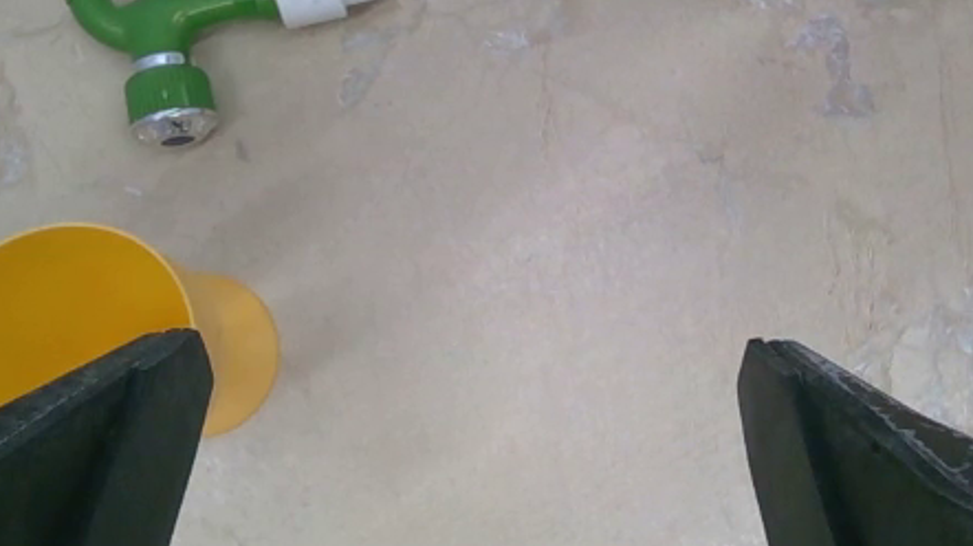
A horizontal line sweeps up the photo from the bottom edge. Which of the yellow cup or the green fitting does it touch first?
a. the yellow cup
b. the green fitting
a
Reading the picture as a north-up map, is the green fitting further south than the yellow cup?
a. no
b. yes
a
